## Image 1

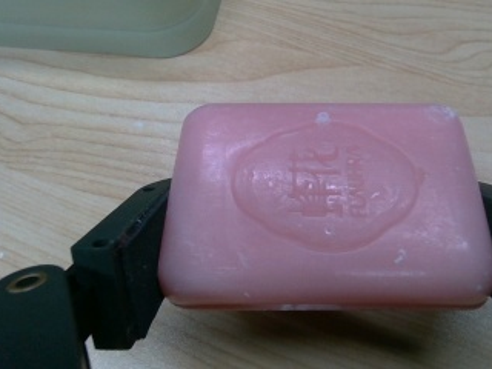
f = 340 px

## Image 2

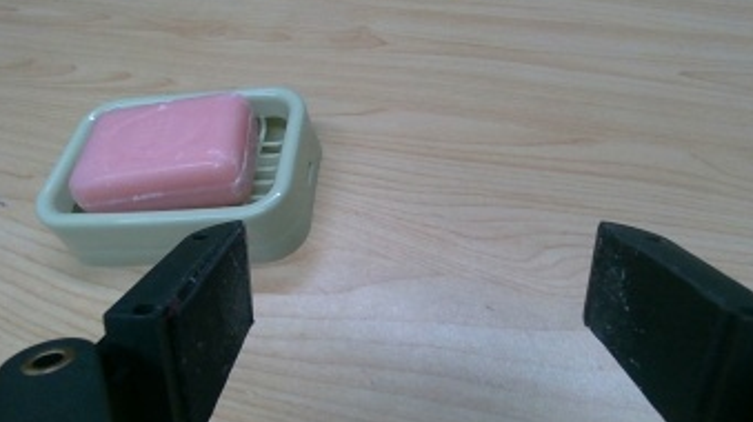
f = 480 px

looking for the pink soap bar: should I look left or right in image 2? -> left
